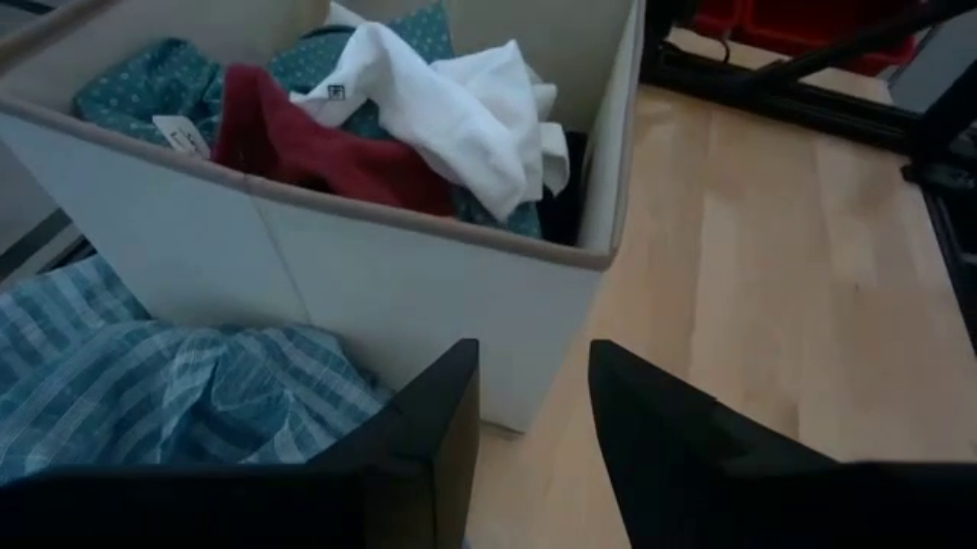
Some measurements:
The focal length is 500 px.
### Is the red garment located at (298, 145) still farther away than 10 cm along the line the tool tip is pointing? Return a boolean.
True

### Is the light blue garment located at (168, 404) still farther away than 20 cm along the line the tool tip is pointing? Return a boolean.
False

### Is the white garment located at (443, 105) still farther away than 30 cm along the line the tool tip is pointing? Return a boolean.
False

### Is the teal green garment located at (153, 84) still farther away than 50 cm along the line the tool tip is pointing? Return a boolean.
False

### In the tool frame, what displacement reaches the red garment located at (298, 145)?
Left by 10.0 cm / up by 3.6 cm / forward by 13.8 cm.

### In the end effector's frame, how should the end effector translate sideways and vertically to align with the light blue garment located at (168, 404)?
Left by 16.7 cm / down by 8.2 cm.

